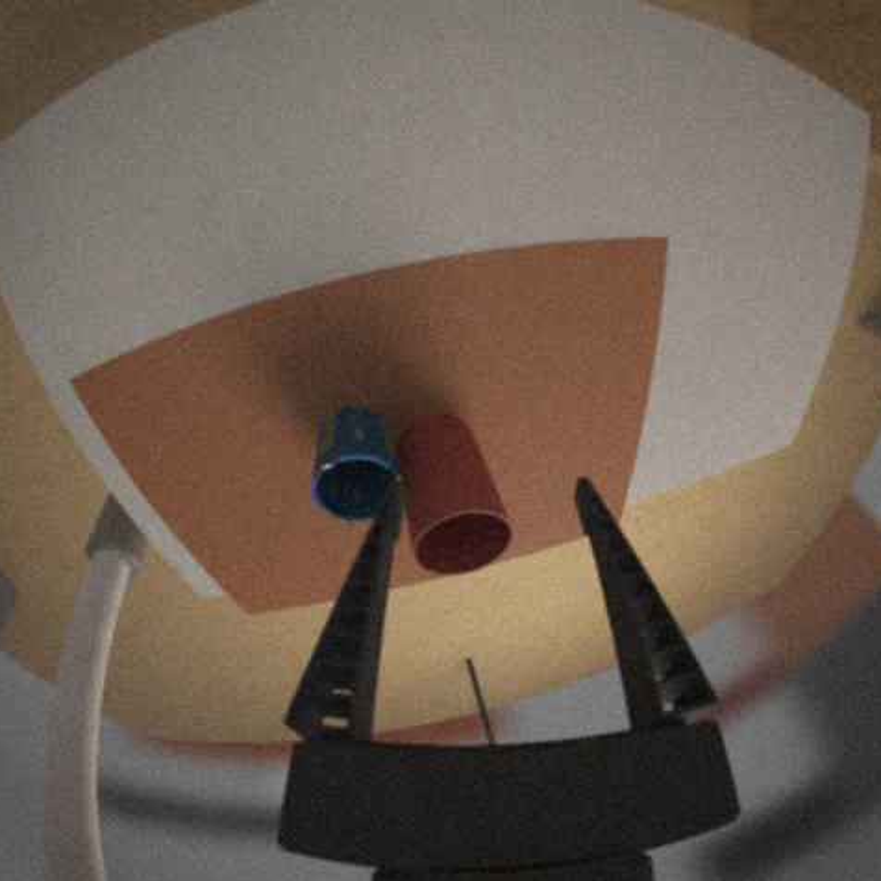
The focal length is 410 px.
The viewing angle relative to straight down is 39 degrees.
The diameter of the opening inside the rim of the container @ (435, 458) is 82 mm.
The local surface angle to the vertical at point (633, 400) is 90 degrees.
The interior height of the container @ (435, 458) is 128 mm.
